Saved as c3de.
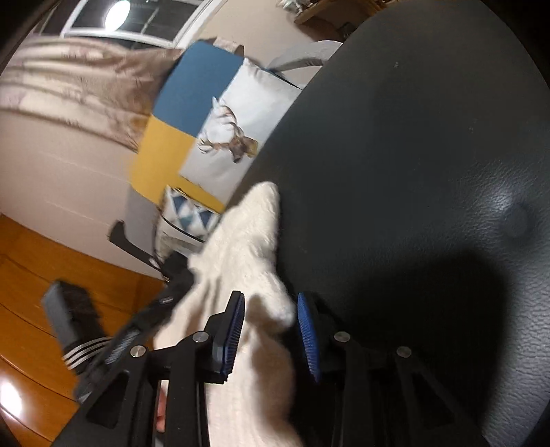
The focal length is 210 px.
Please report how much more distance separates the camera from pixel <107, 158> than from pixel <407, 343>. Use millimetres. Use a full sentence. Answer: The additional distance from the camera to pixel <107, 158>, beyond pixel <407, 343>, is 829 millimeters.
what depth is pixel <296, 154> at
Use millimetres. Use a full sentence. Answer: The depth of pixel <296, 154> is 202 millimeters.
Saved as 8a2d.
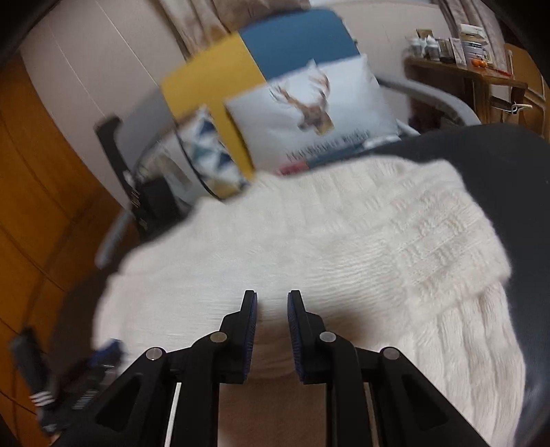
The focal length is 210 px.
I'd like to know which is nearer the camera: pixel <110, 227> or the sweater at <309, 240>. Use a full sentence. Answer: Out of pixel <110, 227> and the sweater at <309, 240>, closest to the camera is the sweater at <309, 240>.
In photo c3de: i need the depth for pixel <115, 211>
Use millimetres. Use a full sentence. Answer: The depth of pixel <115, 211> is 1118 millimeters.
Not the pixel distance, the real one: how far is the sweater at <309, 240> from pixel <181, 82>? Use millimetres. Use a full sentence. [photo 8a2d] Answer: The real-world distance between the sweater at <309, 240> and pixel <181, 82> is approximately 847 millimeters.
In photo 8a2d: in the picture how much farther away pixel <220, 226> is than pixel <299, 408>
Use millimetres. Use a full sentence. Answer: Pixel <220, 226> sits deeper in the scene than pixel <299, 408>, by 145 millimeters.
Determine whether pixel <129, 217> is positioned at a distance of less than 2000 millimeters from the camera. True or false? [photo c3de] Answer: true
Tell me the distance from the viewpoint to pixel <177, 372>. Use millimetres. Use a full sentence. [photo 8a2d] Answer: The camera sees pixel <177, 372> at a depth of 62 millimeters.
